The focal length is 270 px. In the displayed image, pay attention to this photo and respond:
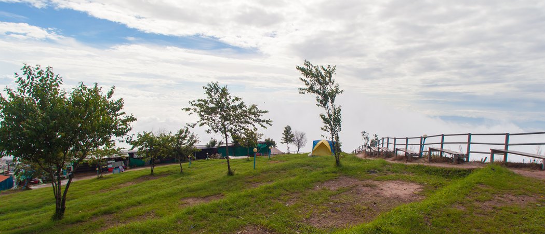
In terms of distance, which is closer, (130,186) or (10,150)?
(10,150)

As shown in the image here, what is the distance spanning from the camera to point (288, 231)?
657 cm

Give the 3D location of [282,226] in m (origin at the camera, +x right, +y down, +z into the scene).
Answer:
(0.29, 2.77, 6.86)

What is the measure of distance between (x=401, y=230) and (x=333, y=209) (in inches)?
105

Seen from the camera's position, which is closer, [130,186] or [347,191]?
[347,191]

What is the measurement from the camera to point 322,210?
7.81m

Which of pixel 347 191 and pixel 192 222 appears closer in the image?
pixel 192 222

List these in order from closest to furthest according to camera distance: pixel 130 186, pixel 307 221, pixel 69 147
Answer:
pixel 307 221, pixel 69 147, pixel 130 186

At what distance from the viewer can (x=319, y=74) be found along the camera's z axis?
14.6 meters

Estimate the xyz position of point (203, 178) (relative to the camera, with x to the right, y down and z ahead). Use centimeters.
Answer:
(-391, 359, 1618)

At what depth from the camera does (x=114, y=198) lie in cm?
1305

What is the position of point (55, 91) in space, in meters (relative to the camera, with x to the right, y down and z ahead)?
(-7.69, -0.92, 10.44)

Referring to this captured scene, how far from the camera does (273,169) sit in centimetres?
1542

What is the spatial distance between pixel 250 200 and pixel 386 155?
13063 millimetres

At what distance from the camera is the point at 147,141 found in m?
22.6

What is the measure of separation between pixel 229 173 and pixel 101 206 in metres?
5.84

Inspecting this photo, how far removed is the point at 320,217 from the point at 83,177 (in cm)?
3604

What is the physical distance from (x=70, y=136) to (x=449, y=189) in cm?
1266

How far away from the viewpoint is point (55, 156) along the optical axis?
9.92m

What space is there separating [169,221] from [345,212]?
4997 millimetres

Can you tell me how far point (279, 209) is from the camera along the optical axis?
822 cm

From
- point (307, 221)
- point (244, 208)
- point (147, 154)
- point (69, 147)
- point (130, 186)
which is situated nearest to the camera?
point (307, 221)

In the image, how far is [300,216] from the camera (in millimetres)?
7483
